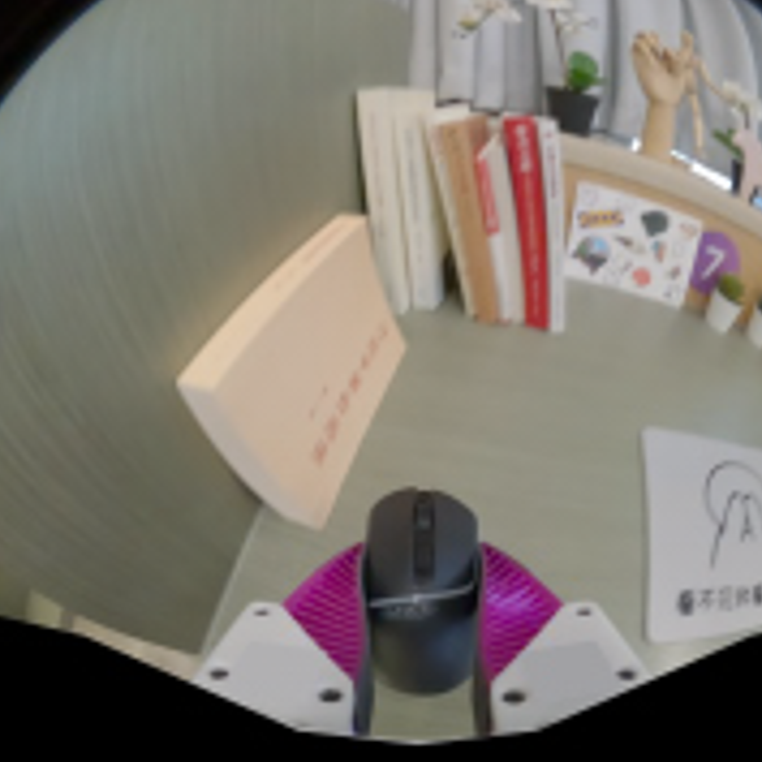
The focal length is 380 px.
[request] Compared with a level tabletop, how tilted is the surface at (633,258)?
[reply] 81°
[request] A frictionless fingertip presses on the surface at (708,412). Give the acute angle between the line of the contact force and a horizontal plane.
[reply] 90°
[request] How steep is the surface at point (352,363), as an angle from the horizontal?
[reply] 76°
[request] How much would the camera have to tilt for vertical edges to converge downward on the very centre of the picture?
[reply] 45°
